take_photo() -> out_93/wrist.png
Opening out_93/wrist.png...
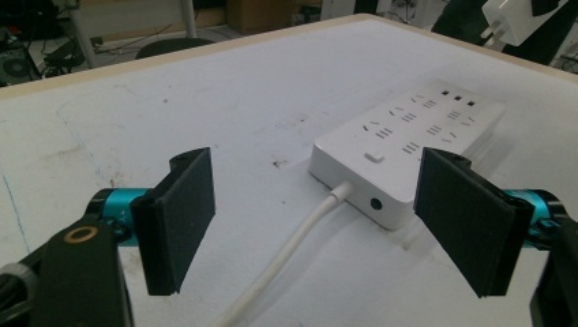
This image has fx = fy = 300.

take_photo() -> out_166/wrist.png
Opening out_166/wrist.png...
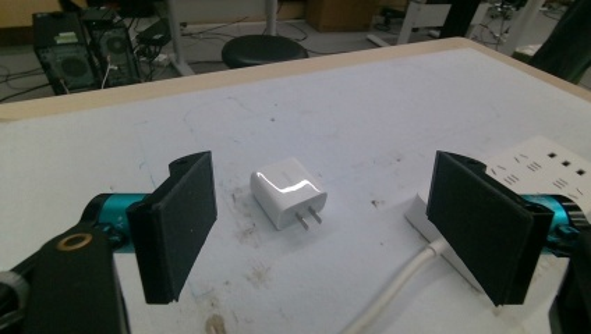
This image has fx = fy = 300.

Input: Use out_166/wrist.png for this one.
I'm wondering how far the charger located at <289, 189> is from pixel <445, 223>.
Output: About 6.1 inches, straight-line.
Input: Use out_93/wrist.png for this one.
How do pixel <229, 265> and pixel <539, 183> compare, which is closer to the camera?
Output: Pixel <229, 265> is closer to the camera.
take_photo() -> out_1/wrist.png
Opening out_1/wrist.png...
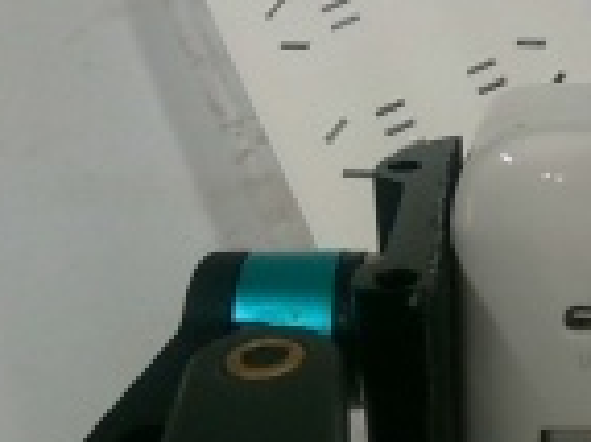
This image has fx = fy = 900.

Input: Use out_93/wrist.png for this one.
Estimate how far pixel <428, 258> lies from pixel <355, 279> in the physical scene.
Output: Looks like 2.2 inches.
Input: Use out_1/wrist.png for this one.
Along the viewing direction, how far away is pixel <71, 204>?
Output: Somewhere near 10.7 inches.
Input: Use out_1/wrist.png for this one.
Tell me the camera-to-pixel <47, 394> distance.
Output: The camera is 9.7 inches from pixel <47, 394>.
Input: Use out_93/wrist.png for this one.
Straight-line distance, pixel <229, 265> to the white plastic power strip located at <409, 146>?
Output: About 6.5 inches, straight-line.
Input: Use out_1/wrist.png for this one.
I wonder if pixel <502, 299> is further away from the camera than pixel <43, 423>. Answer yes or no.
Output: no
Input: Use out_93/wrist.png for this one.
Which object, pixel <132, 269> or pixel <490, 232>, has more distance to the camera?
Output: pixel <132, 269>
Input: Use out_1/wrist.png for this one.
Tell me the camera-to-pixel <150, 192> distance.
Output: Its depth is about 10.5 inches.
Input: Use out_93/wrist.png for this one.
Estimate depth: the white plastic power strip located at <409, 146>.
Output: 9.4 inches.
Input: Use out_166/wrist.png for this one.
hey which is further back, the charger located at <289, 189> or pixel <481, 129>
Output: Pixel <481, 129> is more distant.
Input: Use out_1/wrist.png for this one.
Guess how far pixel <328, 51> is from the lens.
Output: About 9.3 inches from the camera.
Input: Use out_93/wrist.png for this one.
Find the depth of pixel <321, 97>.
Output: 13.9 inches, roughly.
